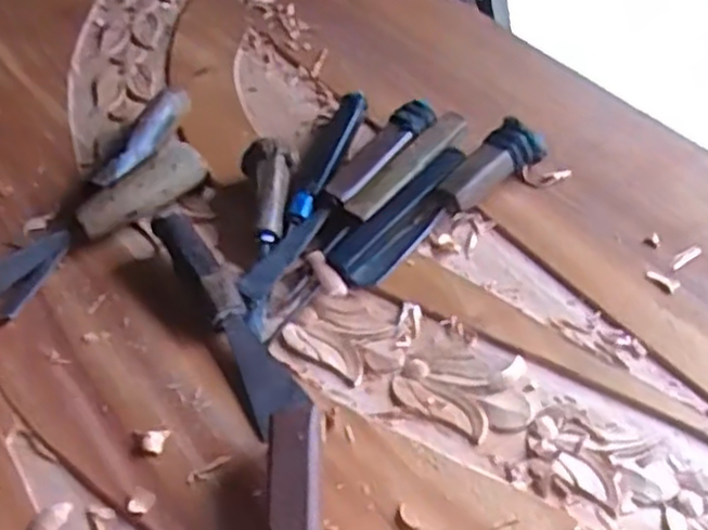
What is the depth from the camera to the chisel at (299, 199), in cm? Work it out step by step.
Edges: (362, 93), (246, 324)
True span parallel to the image plane ≈ 20.1 cm
Apparent span = √((362 − 246)² + (324 − 93)²) = 258 px
Focal length ≈ 770 px
Distance = focal length × true span ÷ apparent span = 770 × 20.1 ÷ 258 = 60.0 cm
